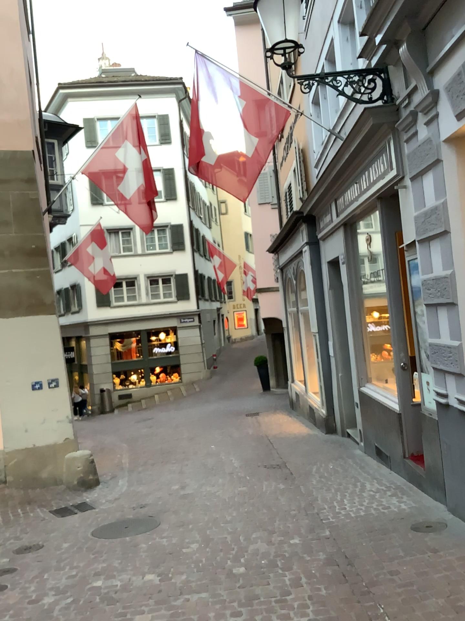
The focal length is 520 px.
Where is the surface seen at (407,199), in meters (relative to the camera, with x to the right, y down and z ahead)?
(1.53, -0.91, 4.53)

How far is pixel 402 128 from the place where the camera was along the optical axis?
452 cm

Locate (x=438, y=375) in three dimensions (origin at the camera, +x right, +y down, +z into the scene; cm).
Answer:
(176, 61, 443)

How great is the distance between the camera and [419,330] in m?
4.68

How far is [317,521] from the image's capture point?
4.64m

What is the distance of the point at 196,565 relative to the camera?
3941 mm

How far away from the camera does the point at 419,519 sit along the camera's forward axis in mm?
4398

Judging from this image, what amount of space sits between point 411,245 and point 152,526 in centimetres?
351

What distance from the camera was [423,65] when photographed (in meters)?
4.00

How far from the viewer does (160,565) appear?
4.02 m

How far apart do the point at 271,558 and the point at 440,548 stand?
1.24 metres

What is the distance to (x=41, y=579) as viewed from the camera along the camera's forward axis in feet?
13.1

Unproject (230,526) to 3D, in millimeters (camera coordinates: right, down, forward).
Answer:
(-12, 2018, 4727)

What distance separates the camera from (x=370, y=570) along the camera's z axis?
358cm
